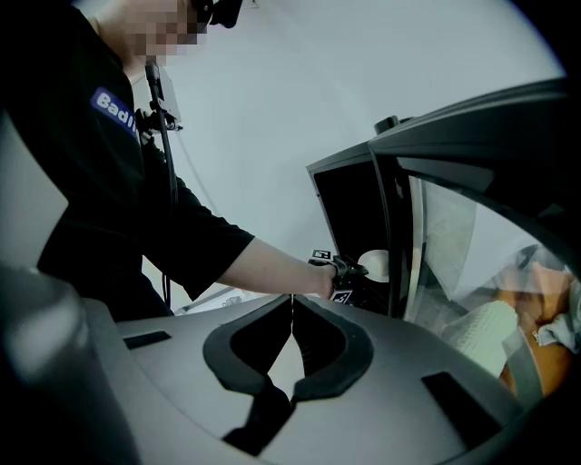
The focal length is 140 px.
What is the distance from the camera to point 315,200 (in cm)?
81.8

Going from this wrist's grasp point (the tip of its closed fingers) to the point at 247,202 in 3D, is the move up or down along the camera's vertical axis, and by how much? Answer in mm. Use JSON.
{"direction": "up", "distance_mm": 213}

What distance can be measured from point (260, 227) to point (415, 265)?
0.755m

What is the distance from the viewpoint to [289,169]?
2.412 ft

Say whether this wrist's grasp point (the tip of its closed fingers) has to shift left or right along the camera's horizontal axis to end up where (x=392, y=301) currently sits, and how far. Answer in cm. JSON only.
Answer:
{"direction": "right", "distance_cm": 19.1}

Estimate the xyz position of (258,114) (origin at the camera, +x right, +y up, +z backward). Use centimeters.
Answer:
(-18.4, 63.1, -61.0)

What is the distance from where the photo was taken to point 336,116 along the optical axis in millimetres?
666

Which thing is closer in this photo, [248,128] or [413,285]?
[413,285]

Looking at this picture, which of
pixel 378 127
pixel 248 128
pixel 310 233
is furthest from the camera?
pixel 310 233

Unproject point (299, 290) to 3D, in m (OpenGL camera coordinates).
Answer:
(0.015, -0.130, -0.283)

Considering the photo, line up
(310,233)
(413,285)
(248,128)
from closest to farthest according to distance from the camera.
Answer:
(413,285), (248,128), (310,233)

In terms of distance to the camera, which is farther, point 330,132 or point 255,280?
point 330,132

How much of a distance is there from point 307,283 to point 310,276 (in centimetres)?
1.9

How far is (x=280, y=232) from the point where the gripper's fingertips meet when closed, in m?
0.739

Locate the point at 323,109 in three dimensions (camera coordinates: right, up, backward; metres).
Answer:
(0.187, 0.715, -0.647)

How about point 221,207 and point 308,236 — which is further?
point 308,236

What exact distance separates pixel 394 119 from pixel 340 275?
32.6 centimetres

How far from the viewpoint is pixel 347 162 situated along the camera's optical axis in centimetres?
26.5

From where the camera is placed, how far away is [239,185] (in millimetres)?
715

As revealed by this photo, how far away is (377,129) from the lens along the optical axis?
0.403 ft

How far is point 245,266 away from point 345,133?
0.894 m

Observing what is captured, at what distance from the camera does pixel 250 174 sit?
70.7cm

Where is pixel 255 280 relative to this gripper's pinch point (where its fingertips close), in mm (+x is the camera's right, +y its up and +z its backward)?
(-63, -43, -144)

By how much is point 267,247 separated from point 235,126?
0.730m

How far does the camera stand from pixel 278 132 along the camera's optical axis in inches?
25.97

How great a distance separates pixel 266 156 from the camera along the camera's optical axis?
69.2 cm

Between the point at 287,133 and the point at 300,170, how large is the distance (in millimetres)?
220
